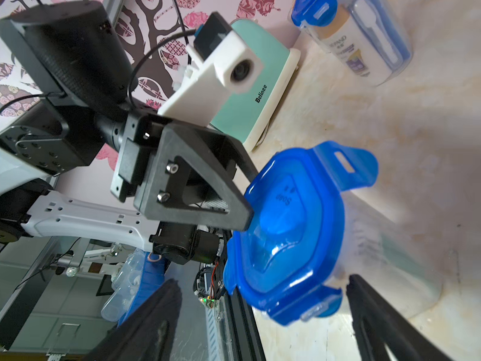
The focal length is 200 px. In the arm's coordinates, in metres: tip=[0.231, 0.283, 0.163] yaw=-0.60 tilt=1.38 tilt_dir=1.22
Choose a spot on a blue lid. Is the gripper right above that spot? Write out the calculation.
Blue lid: pixel (283, 254)
Where the gripper would land: (274, 292)
Offset right in the picture ≈ 0.006 m
Offset up in the picture ≈ 0.015 m
Picture right, in the arm's axes = (cos(yaw), sin(yaw)) = (cos(-0.60), sin(-0.60)) = (0.825, -0.565)
Picture up, in the arm's axes = (-sin(yaw), cos(yaw)) = (0.565, 0.825)
Move = offset right * picture right + offset up * picture up = 0.006 * (0.825, -0.565) + 0.015 * (0.565, 0.825) = (0.013, 0.009) m
New position = tip + move = (0.231, 0.283) + (0.013, 0.009) = (0.244, 0.292) m
Distance to move = sqrt(0.013^2 + 0.009^2) = 0.016 m
Lined up (within 0.02 m)? 0.016 < 0.02, so yes
